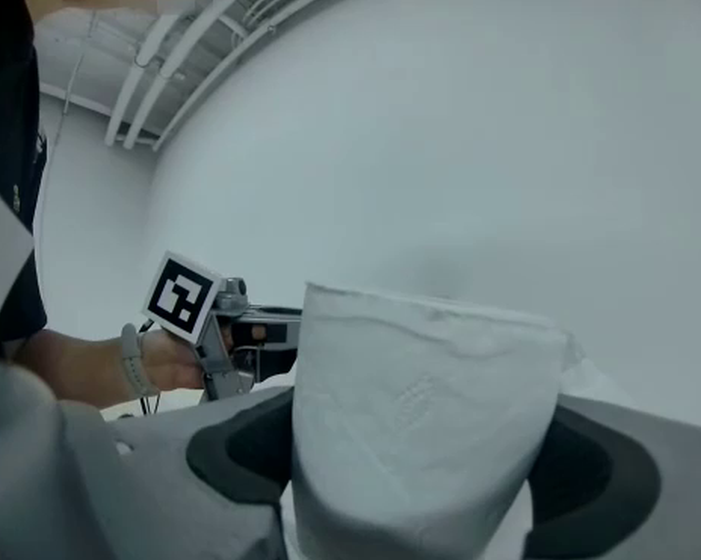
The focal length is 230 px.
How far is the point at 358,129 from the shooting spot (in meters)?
0.507

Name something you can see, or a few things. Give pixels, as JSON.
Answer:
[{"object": "roll", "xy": [423, 443]}]

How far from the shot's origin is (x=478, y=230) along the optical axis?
0.347 m

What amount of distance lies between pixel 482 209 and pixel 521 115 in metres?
0.222

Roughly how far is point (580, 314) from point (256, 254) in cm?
77.6

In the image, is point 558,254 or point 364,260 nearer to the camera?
point 558,254

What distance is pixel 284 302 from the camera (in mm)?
586

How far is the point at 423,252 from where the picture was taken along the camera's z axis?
39.9cm

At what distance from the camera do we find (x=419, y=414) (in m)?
0.063

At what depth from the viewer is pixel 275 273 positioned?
0.613 metres

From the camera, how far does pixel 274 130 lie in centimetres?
70.3

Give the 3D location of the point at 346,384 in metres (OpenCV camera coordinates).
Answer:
(-0.002, 0.035, 0.074)

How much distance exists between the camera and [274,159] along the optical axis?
2.216 ft

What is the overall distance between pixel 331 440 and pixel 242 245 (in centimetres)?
74.4

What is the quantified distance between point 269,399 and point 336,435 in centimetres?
3.1

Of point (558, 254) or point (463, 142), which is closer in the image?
point (558, 254)

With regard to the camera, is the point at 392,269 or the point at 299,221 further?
the point at 299,221

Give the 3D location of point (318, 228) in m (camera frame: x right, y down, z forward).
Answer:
(-0.078, -0.121, 0.542)
